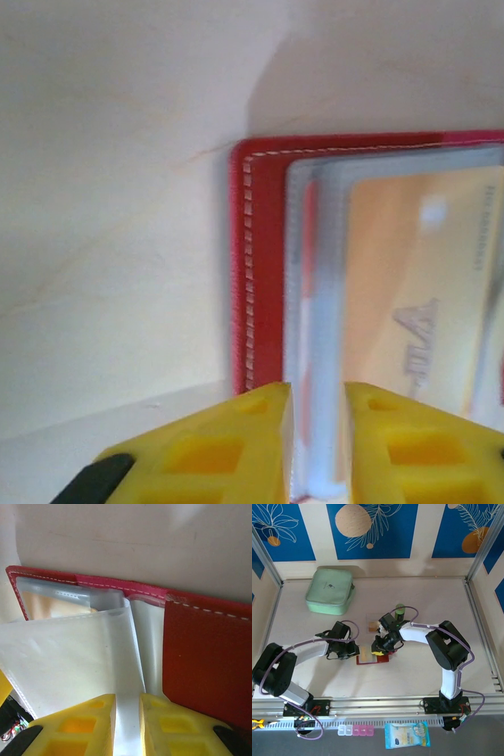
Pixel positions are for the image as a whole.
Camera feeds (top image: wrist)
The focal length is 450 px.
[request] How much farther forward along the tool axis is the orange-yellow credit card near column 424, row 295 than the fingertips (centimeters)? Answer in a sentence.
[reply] Measured along the approach axis, the fingertips are short of the orange-yellow credit card near column 424, row 295 by 3.2 centimeters.
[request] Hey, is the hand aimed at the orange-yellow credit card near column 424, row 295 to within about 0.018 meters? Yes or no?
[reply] No.
